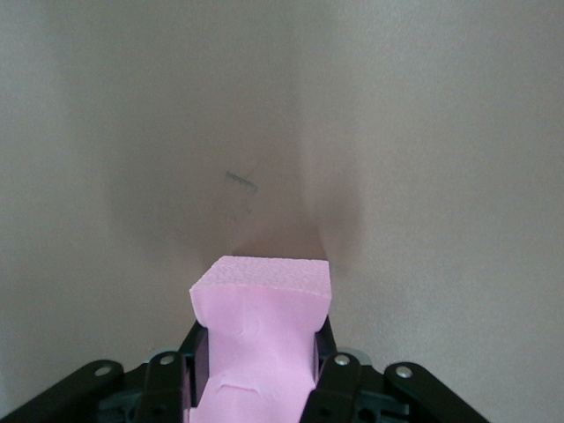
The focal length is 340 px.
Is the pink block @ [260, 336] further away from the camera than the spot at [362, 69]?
no
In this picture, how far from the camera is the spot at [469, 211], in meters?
0.180 meters
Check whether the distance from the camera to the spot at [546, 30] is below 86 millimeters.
no
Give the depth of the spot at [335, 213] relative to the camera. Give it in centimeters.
18.9 centimeters
